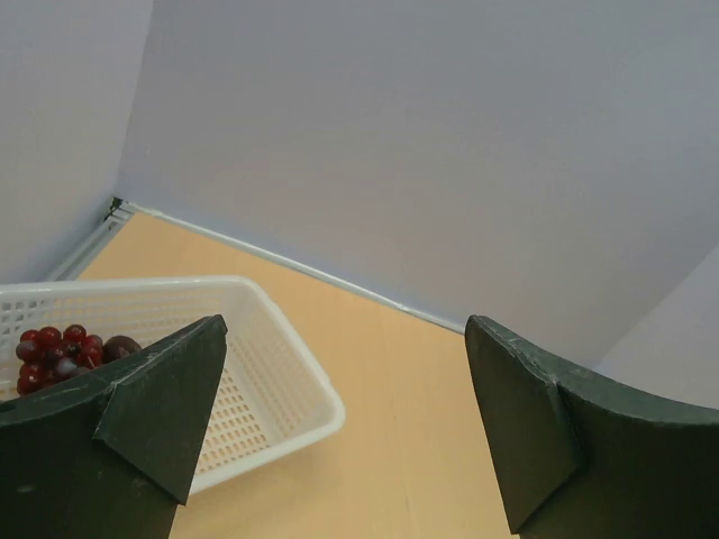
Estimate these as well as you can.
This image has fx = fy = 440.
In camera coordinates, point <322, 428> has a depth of 48 centimetres.
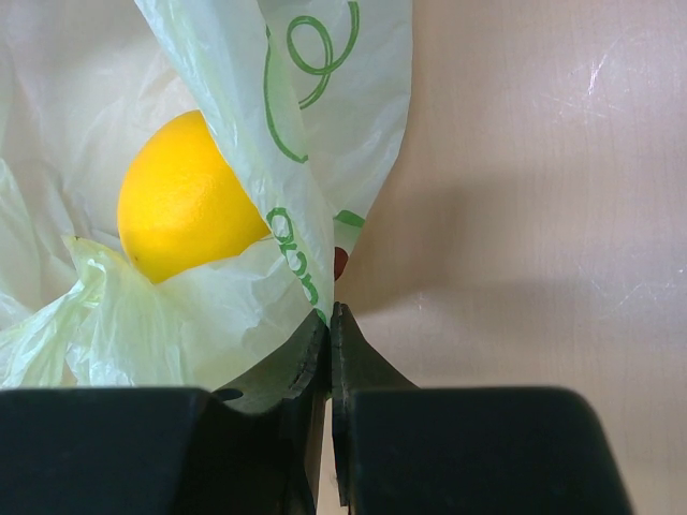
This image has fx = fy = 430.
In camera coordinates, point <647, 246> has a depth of 15 centimetres.
